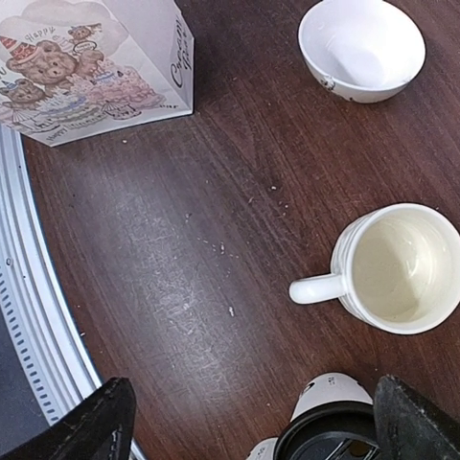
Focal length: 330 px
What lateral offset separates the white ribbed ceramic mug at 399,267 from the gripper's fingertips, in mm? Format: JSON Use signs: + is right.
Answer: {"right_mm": 135}
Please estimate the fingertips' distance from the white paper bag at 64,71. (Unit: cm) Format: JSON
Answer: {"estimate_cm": 27.7}
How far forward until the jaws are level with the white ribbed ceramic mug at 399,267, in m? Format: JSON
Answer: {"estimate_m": 0.176}
